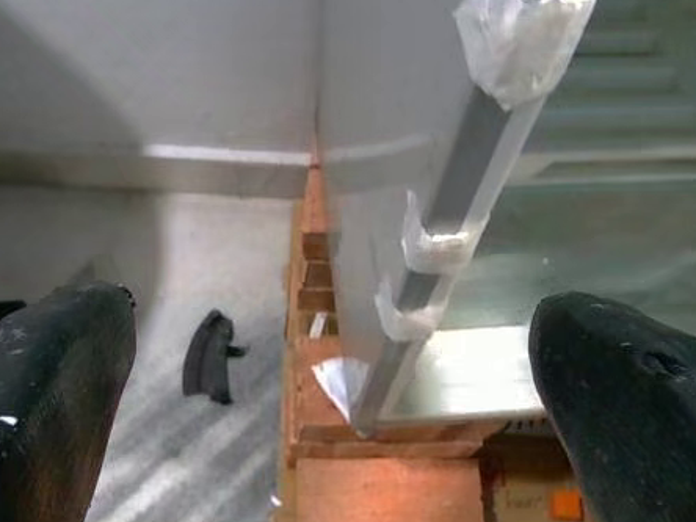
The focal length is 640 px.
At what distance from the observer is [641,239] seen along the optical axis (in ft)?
1.67

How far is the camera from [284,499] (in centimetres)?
71.0

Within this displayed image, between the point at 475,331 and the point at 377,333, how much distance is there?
7.54 inches

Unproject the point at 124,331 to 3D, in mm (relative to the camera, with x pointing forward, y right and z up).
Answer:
(93, -34, -11)

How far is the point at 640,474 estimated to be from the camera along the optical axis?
7.3 centimetres

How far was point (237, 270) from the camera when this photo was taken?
880mm

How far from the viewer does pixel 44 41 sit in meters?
0.73

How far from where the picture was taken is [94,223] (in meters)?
0.89

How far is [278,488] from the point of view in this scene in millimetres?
742

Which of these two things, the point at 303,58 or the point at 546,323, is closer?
the point at 546,323

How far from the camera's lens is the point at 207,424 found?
77.7 centimetres

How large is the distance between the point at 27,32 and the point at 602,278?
67.8 centimetres

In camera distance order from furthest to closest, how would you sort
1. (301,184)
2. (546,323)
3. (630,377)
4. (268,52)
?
(301,184)
(268,52)
(546,323)
(630,377)

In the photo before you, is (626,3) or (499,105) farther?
(626,3)

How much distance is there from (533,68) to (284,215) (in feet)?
2.39

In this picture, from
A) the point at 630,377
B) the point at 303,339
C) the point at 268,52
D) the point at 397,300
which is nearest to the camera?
the point at 630,377

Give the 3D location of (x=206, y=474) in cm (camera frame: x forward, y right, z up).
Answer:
(74.4, -17.2, -25.8)

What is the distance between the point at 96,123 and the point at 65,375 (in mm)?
842

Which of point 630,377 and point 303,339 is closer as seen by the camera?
point 630,377

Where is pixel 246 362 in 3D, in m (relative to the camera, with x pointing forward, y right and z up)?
(0.821, -0.135, -0.134)

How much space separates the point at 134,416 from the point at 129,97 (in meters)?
0.41

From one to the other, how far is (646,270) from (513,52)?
0.41m

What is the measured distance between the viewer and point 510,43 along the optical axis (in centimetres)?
21.1
